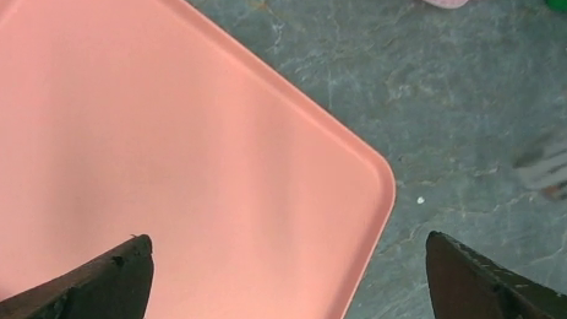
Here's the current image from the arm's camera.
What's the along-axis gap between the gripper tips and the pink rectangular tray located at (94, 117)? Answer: 15 centimetres.
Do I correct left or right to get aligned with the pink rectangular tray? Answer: Left.
